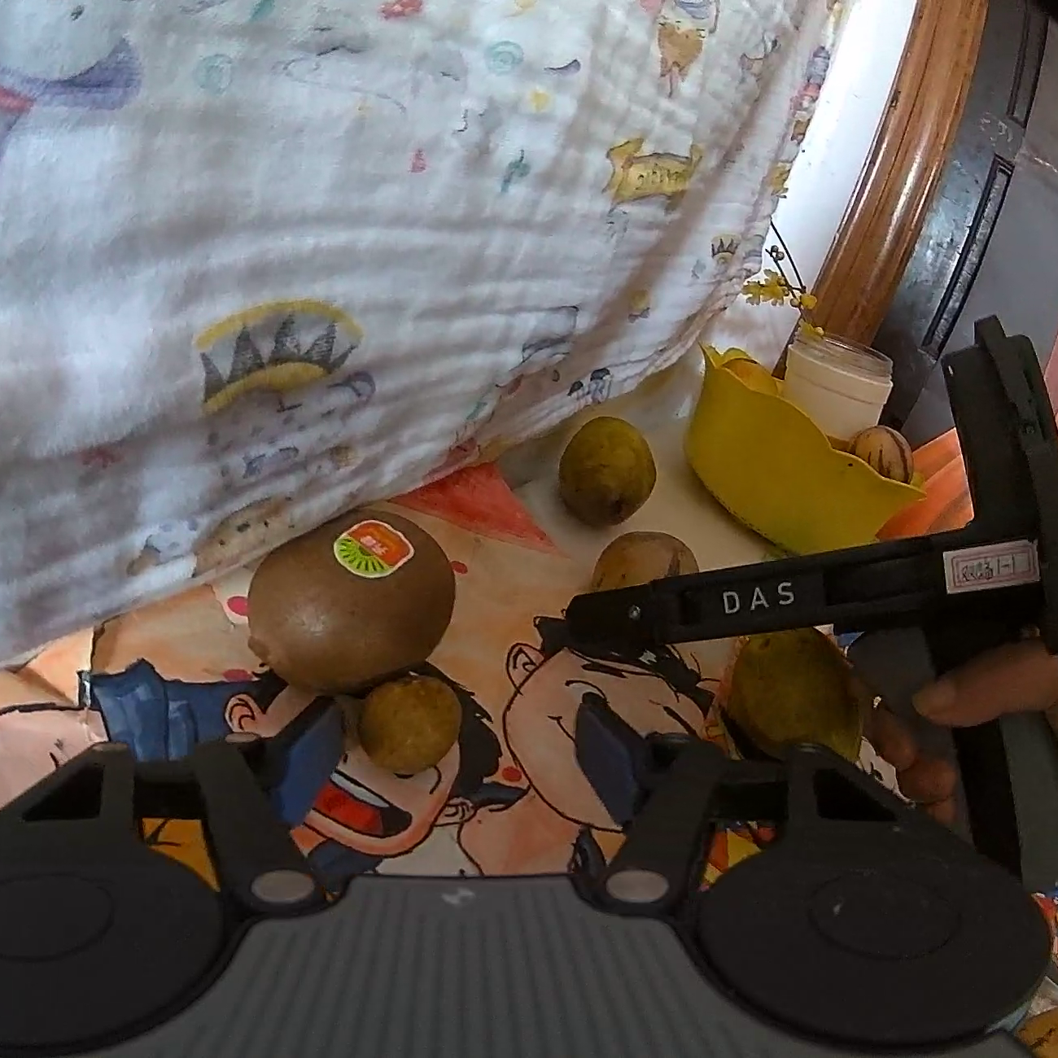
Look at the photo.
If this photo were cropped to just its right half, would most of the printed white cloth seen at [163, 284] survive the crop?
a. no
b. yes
a

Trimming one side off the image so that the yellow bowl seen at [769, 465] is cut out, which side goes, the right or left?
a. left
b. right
b

